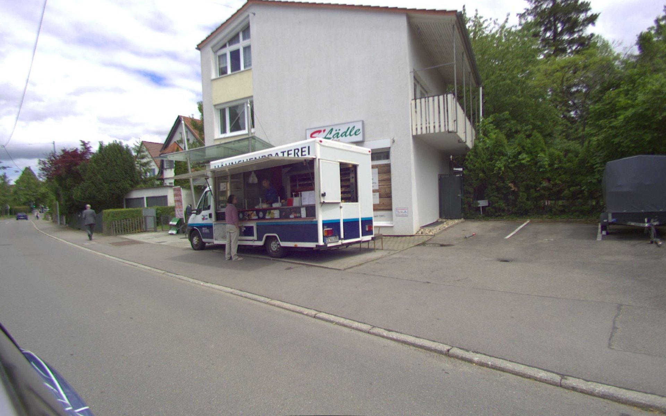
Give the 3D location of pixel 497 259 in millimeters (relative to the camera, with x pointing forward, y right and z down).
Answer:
(8070, 3965, 1190)

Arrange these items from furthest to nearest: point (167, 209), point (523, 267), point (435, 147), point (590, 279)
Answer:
1. point (167, 209)
2. point (435, 147)
3. point (523, 267)
4. point (590, 279)

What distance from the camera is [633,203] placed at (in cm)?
867

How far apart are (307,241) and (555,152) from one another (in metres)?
11.1

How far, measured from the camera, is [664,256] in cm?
696

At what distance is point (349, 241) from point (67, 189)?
981 inches

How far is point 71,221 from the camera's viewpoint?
29020 mm

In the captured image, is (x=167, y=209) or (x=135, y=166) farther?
(x=135, y=166)

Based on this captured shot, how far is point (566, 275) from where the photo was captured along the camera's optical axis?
574cm

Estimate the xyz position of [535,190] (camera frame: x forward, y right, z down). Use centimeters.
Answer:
(1373, 822, -64)

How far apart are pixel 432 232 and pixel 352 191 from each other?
14.4 feet

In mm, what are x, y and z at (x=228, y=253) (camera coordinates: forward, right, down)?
(9218, -2653, 1210)

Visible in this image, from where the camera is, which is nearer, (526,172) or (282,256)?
(282,256)

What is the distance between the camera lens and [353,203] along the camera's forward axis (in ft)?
28.3

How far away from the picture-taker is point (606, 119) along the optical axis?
12.7 meters

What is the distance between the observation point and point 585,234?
1023cm

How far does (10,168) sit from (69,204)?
4723 centimetres

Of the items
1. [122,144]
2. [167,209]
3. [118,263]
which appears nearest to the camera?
[118,263]

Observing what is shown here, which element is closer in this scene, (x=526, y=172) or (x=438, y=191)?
(x=526, y=172)

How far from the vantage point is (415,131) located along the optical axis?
479 inches

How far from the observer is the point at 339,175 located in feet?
26.6

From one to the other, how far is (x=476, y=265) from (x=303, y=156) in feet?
14.4

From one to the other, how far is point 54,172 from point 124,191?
30.4 ft
